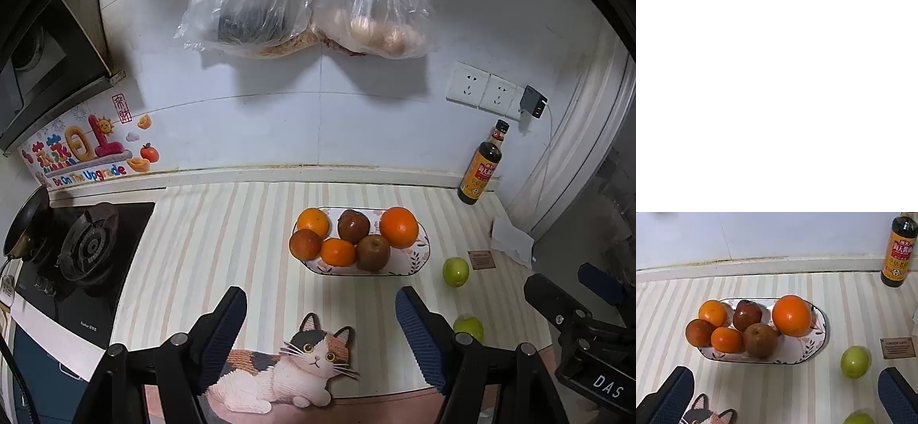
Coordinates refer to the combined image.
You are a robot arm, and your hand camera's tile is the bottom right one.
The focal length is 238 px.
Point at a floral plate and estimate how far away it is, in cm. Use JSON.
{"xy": [814, 345], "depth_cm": 45.3}
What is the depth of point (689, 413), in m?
0.391
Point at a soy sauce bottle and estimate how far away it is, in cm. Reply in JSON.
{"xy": [901, 241], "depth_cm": 45.3}
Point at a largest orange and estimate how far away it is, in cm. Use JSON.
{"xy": [792, 316], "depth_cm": 43.3}
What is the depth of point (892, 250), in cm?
48.7
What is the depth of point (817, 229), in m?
0.525
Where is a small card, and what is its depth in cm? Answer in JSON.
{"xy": [897, 348], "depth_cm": 44.7}
